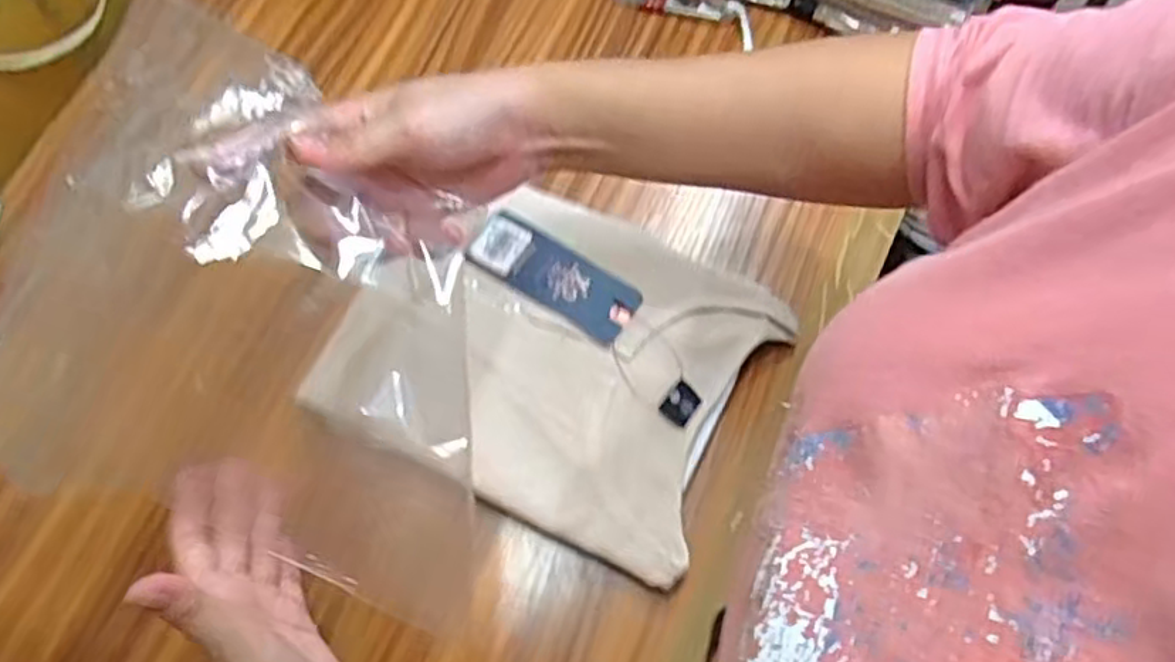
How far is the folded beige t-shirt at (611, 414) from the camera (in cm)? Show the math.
Edge pixels: (489, 206), (788, 348)
Physical span: about 22.2 cm
Span in the image = sqrt((788 - 489)^2 + (348 - 206)^2) = 331 px
Focal length: about 830 px
Depth = focal length * physical span / span in the image = 830 * 22.2 / 331 = 55.7 cm
